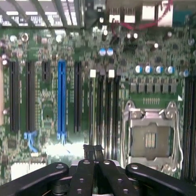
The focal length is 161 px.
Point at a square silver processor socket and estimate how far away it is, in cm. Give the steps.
Position in the image: (150, 138)
Endpoints: (121, 136), (179, 138)
Size in pixels = √((179 - 121)² + (138 - 136)²) = 58 px
Real size ≈ 7.7 cm
Depth = focal length × real size / size in pixels = 161 × 7.7 / 58 = 21.4 cm
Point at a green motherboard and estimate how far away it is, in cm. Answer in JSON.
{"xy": [50, 102], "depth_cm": 21.0}
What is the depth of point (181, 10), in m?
0.188
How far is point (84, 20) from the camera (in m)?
0.185
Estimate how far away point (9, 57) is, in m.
0.205
